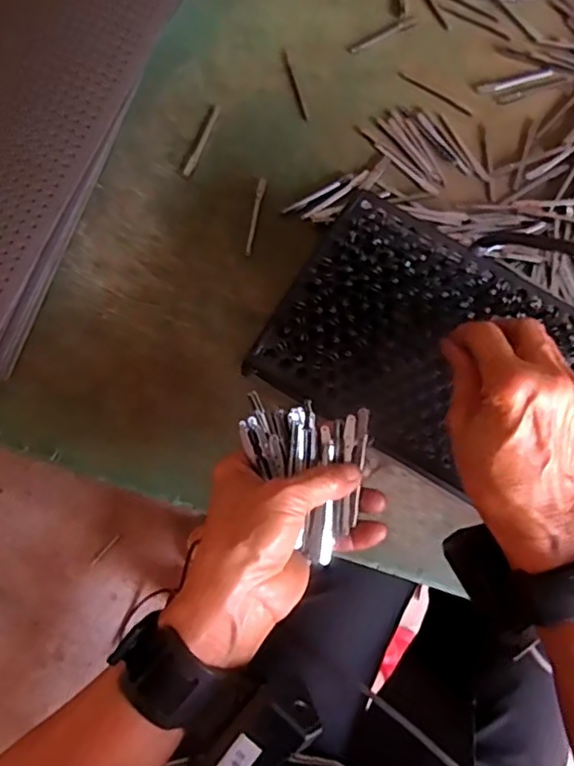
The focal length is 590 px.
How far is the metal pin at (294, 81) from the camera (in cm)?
50.1
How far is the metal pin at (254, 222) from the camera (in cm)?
47.2
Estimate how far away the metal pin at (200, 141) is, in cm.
49.3
